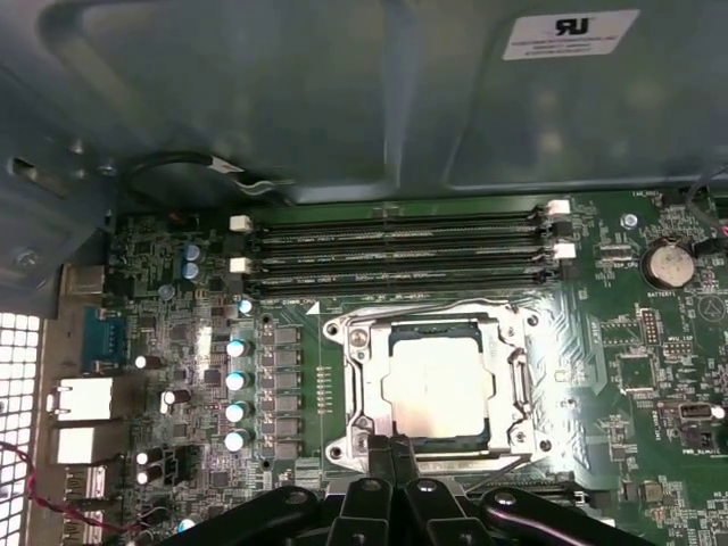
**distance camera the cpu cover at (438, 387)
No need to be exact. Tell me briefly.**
Maybe 20 cm.

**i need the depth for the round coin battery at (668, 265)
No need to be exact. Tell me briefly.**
21 cm from the camera.

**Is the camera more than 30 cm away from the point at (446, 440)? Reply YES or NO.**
NO

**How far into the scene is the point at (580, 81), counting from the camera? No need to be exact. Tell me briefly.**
14 cm from the camera.

